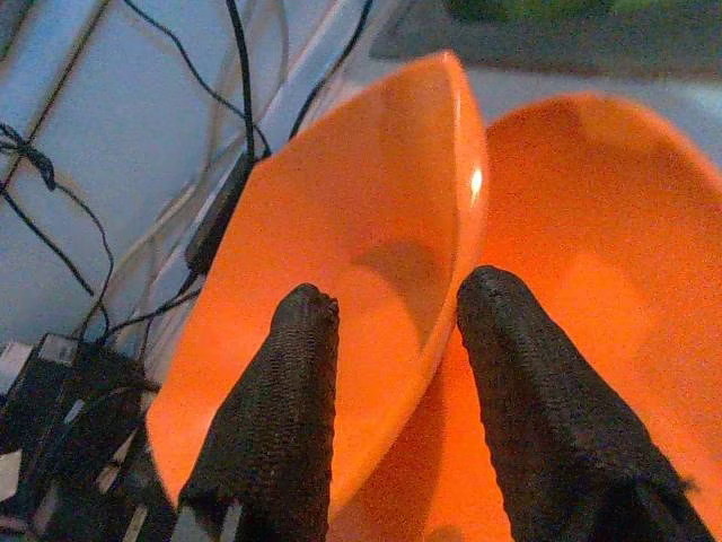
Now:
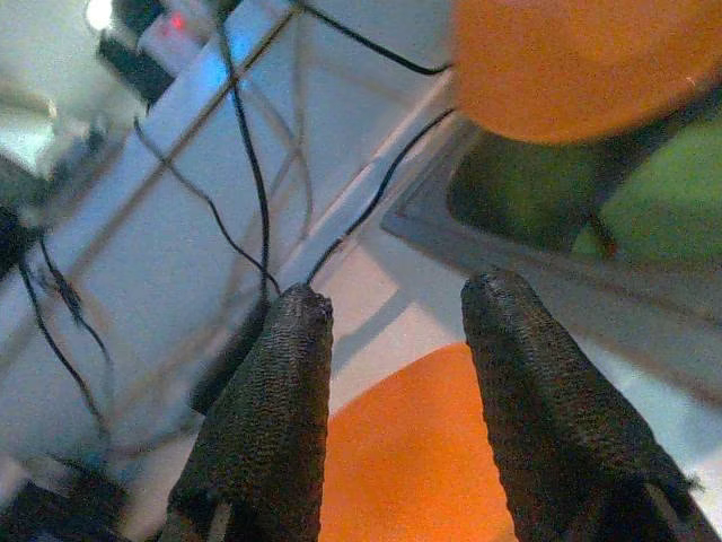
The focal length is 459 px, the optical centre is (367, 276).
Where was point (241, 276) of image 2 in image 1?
[222, 127]
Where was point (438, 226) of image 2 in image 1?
[442, 35]
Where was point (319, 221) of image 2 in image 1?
[299, 60]
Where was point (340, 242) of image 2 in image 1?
[324, 81]
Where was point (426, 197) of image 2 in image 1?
[422, 11]
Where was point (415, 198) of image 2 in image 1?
[408, 15]
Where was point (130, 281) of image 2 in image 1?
[98, 141]
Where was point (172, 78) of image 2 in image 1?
out of view
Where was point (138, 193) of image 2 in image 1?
[86, 31]
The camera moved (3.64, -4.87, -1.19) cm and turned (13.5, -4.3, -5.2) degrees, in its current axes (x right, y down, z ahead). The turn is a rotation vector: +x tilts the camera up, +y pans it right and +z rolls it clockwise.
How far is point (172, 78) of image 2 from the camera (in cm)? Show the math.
Same point in image 1: out of view, so can't triangulate
Estimated depth ~ 48.1 cm
